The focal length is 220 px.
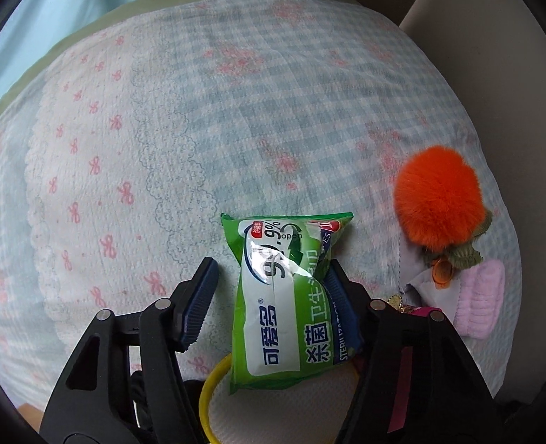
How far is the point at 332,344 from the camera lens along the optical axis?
0.08m

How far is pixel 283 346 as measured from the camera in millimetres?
78

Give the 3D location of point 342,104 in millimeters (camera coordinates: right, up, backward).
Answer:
(57, 95, -151)

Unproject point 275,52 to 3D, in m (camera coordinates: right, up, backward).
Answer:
(0.002, 0.149, -0.149)

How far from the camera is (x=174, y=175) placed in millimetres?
125

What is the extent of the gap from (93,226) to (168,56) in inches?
6.09

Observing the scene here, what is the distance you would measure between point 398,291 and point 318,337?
95 millimetres

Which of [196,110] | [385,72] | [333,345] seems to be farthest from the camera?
[385,72]

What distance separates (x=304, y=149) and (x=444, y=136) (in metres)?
0.18

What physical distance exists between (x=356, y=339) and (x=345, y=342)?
12mm

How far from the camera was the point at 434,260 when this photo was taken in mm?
144

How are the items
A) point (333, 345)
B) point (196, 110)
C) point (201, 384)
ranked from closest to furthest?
point (333, 345) < point (201, 384) < point (196, 110)

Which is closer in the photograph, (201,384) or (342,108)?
(201,384)

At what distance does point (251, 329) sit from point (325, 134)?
134mm

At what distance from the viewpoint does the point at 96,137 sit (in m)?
0.12

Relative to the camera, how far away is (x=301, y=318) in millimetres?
83

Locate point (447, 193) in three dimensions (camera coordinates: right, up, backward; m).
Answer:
(0.105, 0.015, -0.098)

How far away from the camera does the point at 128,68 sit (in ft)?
0.41

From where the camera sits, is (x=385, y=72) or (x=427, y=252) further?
(x=385, y=72)

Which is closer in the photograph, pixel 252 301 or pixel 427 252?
pixel 252 301

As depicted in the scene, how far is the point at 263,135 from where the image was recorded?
13.7 centimetres

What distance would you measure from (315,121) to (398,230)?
10.3 cm

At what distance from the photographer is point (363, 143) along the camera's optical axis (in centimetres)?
14.9
